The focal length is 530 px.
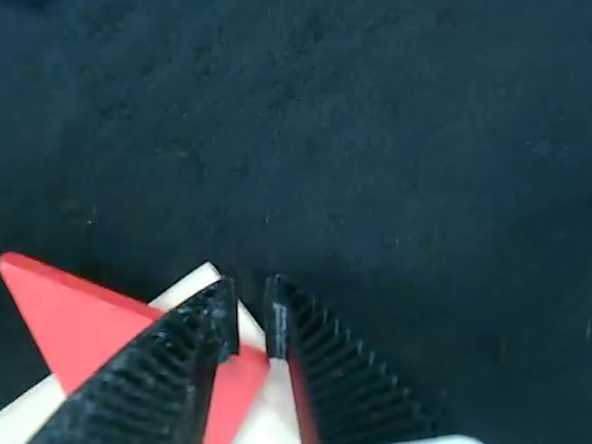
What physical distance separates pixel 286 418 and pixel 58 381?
0.199 feet

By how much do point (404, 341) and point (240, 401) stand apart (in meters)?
0.05

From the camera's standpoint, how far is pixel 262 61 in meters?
0.14

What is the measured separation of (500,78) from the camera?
0.15 metres

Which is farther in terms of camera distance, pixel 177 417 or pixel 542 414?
pixel 542 414

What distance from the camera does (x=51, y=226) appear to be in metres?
0.13

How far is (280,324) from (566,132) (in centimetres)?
10.0

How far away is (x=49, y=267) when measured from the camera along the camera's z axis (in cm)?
12.9

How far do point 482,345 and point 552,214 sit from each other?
0.04m

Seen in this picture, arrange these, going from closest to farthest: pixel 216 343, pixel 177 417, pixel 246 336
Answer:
pixel 177 417 < pixel 216 343 < pixel 246 336

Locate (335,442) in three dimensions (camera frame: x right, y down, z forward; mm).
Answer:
(6, 35, 83)

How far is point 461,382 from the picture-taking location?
0.505 feet

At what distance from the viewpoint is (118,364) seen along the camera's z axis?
0.10 m

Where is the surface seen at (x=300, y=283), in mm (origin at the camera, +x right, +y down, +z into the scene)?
(1, 17, 145)

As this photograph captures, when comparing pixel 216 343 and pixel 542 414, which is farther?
pixel 542 414

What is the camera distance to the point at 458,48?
0.14m

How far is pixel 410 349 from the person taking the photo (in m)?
0.15
